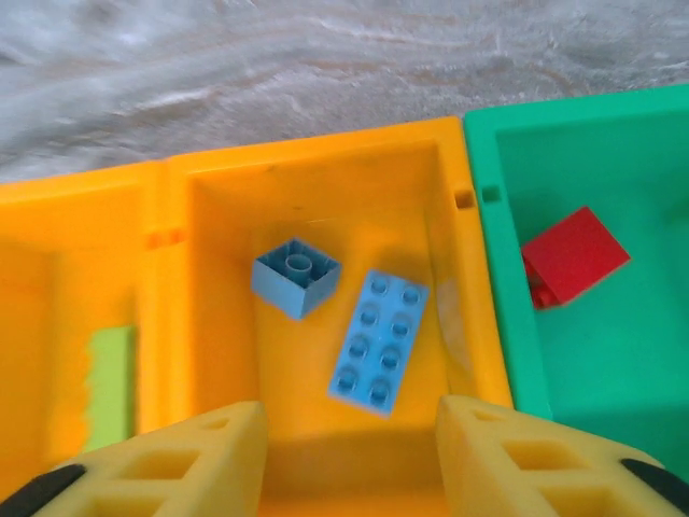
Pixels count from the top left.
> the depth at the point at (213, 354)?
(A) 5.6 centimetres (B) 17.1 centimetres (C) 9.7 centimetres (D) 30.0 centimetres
(B) 17.1 centimetres
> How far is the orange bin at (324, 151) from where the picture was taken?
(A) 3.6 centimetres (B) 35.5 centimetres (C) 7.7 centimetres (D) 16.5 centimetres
(D) 16.5 centimetres
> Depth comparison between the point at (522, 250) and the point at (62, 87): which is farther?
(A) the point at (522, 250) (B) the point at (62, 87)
(B) the point at (62, 87)
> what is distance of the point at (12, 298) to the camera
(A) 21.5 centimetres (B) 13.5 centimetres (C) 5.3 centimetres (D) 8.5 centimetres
(A) 21.5 centimetres
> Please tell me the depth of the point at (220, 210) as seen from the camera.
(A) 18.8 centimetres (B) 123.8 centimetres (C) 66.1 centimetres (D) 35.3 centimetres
(A) 18.8 centimetres
